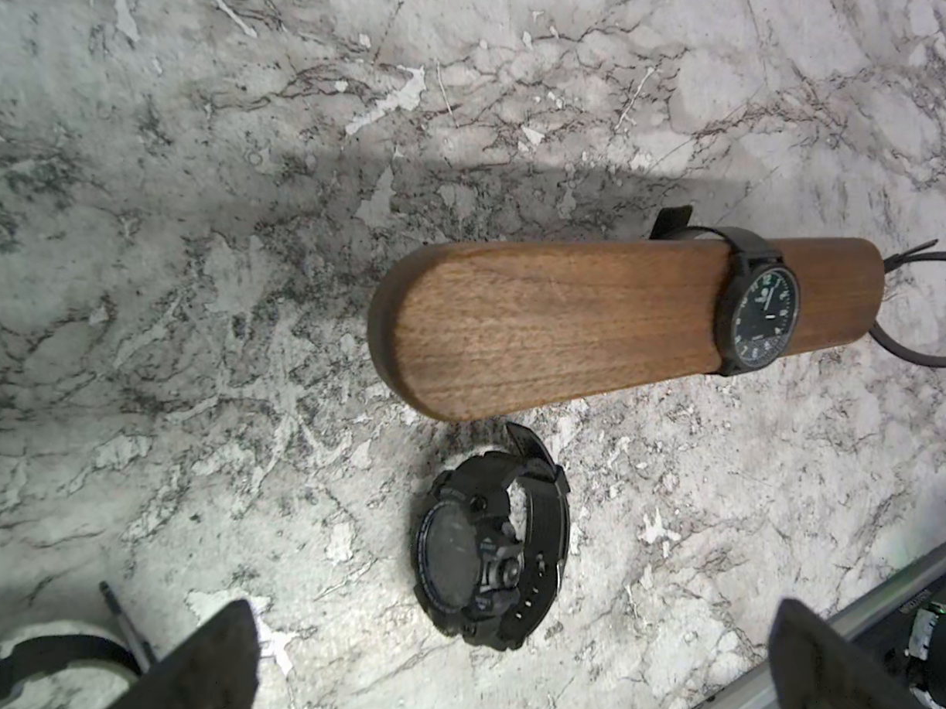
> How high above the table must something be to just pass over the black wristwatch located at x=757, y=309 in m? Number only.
0.094
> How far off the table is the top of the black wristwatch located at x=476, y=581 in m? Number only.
0.050
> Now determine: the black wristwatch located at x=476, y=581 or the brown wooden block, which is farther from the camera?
black wristwatch
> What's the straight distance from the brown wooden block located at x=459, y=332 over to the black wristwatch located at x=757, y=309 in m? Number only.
0.118
